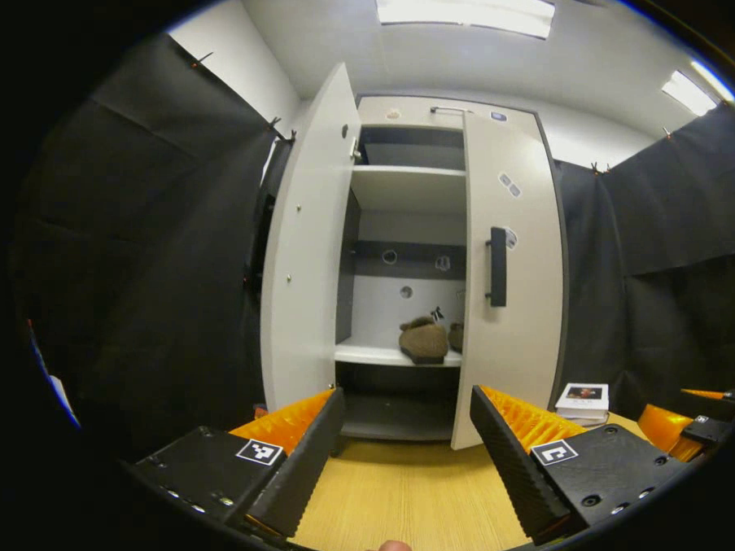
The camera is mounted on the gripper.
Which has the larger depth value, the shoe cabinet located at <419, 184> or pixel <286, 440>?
shoe cabinet located at <419, 184>
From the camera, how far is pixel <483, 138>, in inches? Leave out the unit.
15.7
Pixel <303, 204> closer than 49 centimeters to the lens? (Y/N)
Y
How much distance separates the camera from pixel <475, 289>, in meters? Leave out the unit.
0.367
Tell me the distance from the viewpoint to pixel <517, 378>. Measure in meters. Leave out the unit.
0.356
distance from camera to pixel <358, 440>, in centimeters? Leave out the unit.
53.2
